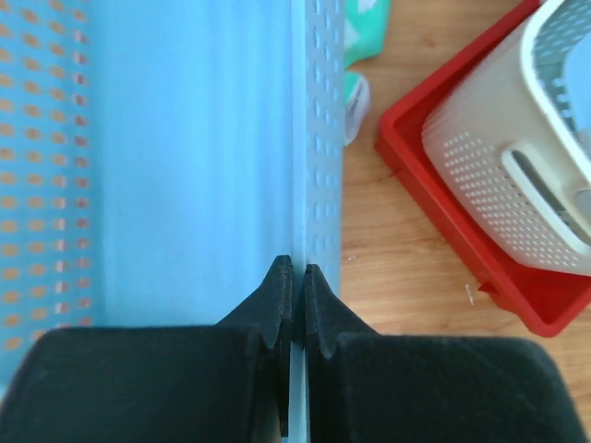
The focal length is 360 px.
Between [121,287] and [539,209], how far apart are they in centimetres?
34.5

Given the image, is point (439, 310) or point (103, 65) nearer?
point (103, 65)

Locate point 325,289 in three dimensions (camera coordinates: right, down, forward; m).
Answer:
(0.007, 0.019, 0.109)

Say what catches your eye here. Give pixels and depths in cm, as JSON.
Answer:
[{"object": "pale-blue basket", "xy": [184, 166], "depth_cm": 24.2}]

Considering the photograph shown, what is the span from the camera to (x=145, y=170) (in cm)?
25.0

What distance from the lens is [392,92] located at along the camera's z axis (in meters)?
0.443

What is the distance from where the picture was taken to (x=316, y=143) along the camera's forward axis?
15.0cm

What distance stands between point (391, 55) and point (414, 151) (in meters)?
0.124

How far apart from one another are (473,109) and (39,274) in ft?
1.166

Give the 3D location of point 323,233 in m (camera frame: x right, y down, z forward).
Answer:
(0.010, 0.004, 0.164)

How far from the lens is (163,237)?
24.8cm

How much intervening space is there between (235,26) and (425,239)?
0.319m

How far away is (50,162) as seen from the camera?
23.1cm

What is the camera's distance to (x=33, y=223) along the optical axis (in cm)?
22.2

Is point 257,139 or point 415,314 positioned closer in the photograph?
point 257,139

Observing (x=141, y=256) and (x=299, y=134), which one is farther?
(x=141, y=256)

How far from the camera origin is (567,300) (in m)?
0.381

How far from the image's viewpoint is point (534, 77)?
24.3 cm
